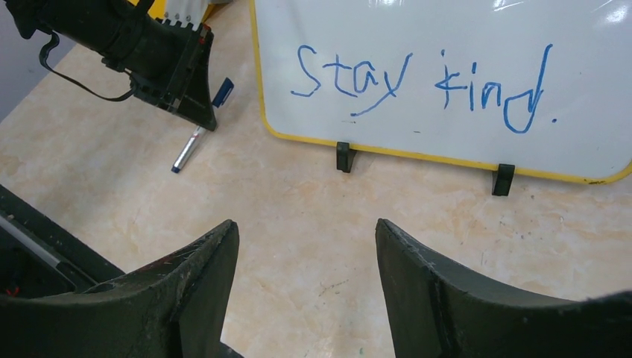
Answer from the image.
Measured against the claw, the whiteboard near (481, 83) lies right.
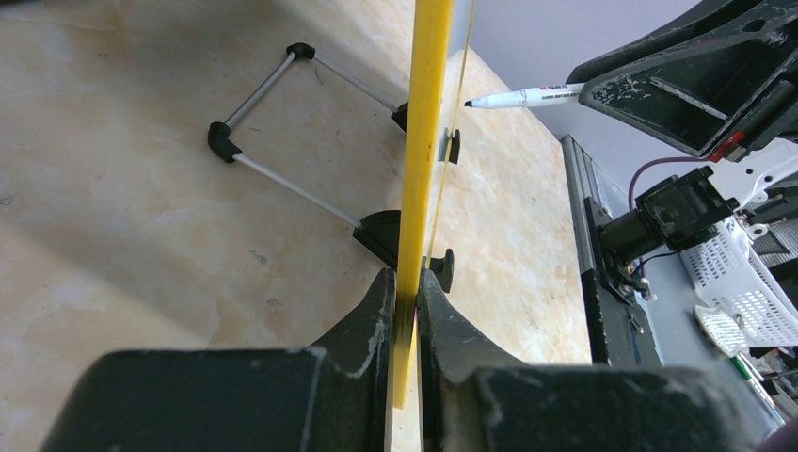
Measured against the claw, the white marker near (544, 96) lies right.
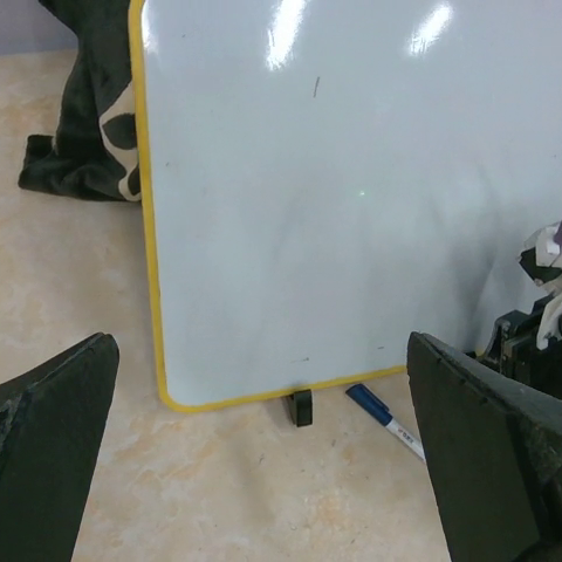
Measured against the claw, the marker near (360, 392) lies right.
